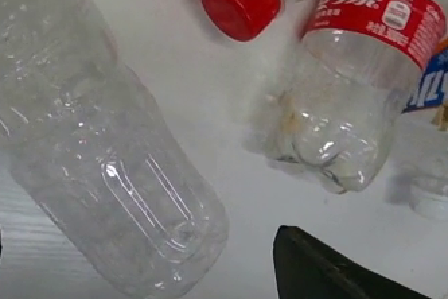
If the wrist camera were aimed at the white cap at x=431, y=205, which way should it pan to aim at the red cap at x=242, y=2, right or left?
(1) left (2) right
(1) left
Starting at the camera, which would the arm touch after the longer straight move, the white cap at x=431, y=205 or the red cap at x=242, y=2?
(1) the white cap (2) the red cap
(1) the white cap
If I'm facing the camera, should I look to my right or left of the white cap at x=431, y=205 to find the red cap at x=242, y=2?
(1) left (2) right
(2) right
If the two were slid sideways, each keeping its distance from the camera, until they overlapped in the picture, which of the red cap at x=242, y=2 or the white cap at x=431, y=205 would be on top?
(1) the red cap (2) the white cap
(1) the red cap
